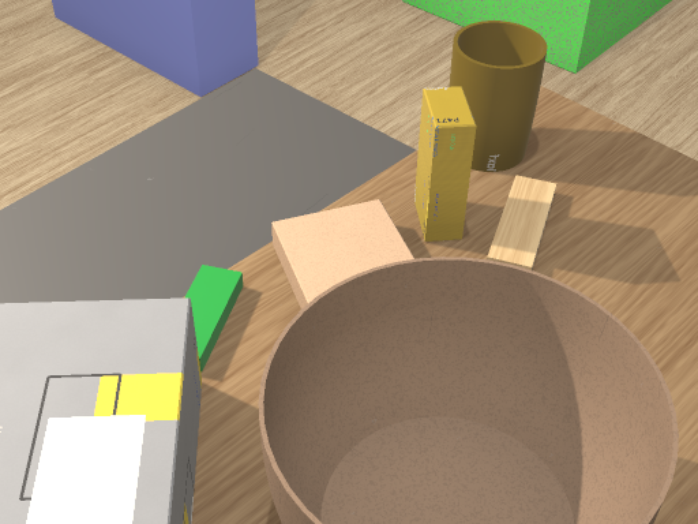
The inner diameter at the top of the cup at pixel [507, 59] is 5 cm.
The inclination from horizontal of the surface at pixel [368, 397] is 64°.
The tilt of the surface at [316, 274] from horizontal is 0°.
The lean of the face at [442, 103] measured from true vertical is 90°.
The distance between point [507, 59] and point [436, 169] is 12 cm.
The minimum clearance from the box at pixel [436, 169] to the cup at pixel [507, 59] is 3 cm.
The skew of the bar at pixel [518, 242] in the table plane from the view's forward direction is 18°.
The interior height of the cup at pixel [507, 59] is 7 cm.
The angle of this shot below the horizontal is 43°.
